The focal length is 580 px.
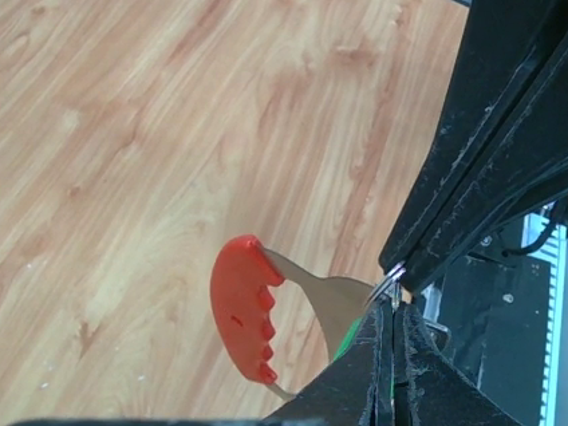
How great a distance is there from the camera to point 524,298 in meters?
0.458

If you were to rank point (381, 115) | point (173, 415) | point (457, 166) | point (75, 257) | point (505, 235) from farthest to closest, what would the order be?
point (381, 115)
point (505, 235)
point (75, 257)
point (173, 415)
point (457, 166)

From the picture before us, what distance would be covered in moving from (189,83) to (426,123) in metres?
0.218

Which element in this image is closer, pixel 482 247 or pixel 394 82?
pixel 482 247

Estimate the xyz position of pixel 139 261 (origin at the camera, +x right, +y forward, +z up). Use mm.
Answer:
(-97, 429, -35)

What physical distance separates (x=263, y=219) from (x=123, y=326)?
12.8 cm

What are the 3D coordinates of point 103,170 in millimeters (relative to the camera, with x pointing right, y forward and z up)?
(-130, 464, 30)

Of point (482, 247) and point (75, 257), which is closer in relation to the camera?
point (75, 257)

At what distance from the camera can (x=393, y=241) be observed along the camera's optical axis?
0.484 feet

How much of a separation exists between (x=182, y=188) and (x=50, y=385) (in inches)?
6.53

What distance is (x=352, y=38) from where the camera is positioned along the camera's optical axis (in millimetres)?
596

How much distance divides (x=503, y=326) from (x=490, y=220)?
34.4 cm

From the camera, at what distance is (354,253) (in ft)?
1.511

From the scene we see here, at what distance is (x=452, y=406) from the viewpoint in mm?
80

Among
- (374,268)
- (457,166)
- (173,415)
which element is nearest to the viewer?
(457,166)

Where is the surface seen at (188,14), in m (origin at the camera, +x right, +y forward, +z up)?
(-0.084, 0.569, 0.182)

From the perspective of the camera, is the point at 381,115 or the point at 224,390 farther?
the point at 381,115

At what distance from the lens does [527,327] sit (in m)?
0.443

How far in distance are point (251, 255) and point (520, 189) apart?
0.100 metres

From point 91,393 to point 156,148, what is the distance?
19.3 cm

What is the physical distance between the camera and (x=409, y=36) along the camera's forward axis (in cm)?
61.5

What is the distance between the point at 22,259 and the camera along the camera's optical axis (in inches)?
16.45

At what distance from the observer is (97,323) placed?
40.2cm
